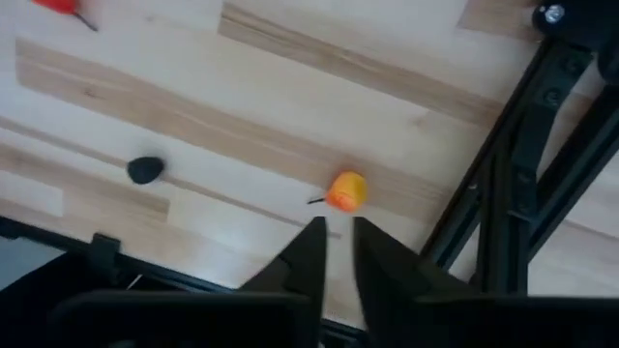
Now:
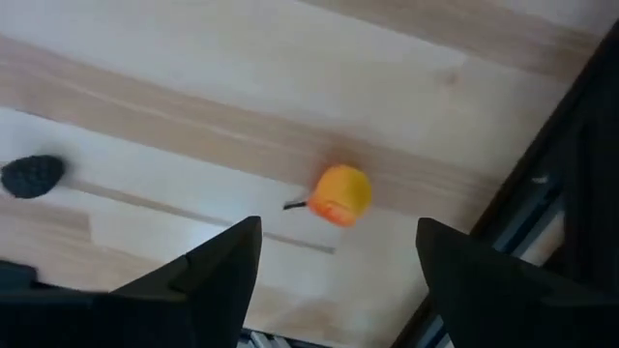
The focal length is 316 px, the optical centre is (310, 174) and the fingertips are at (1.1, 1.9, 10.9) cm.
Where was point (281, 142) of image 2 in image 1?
[310, 156]
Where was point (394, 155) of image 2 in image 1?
[383, 168]
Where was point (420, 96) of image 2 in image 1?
[398, 132]
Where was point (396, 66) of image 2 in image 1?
[383, 113]
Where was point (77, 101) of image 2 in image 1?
[183, 123]
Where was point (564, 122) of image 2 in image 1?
[487, 152]
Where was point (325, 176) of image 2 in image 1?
[338, 179]
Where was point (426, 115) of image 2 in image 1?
[402, 144]
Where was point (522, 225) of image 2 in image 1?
[463, 222]
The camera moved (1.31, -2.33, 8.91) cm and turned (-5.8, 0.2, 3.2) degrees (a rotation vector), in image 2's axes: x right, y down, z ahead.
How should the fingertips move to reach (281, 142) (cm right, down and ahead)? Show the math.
In image 1: (310, 156)
Lens distortion: small
Corrected for the turn = (310, 156) rotated by (5.8, -0.2, -3.2) degrees = (307, 124)
Shift in x = 307 - 281 = 26 px
Pixels from centre = 307 - 310 = -3 px
Depth = (focal length × move right - pixels from centre × move ahead) / shift = (316 × 1.31 - (-3) × 8.91) / 26 = (413.96 - (-26.73)) / 26 = 440.69 / 26 = 16.9 cm
Right of the camera = (x - centre x) × depth / focal length = (281 - 310) × 16.9 / 316 = -1.6 cm
Down from the camera = (y - centre y) × depth / focal length = (142 - 174) × 16.9 / 316 = -1.7 cm
From the fingertips = (right, down, depth) - fingertips = (-1.6, -1.7, 16.9) - (1.1, 1.9, 10.9) = (-2.7, -3.6, 6.0) cm
Would closing now pinch that exact spot? no
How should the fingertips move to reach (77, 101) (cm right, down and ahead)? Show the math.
In image 1: (183, 123)
Lens distortion: small
Corrected for the turn = (183, 123) rotated by (5.8, -0.2, -3.2) degrees = (175, 97)
Shift in x = 175 - 77 = 98 px
Pixels from centre = 175 - 310 = -135 px
Depth = (focal length × move right - pixels from centre × move ahead) / shift = (316 × 1.31 - (-135) × 8.91) / 98 = (413.96 - (-1202.85)) / 98 = 1616.81 / 98 = 16.5 cm
Right of the camera = (x - centre x) × depth / focal length = (77 - 310) × 16.5 / 316 = -12.2 cm
Down from the camera = (y - centre y) × depth / focal length = (101 - 174) × 16.5 / 316 = -3.8 cm
From the fingertips = (right, down, depth) - fingertips = (-12.2, -3.8, 16.5) - (1.1, 1.9, 10.9) = (-13.3, -5.7, 5.6) cm
Would closing now pinch that exact spot? no
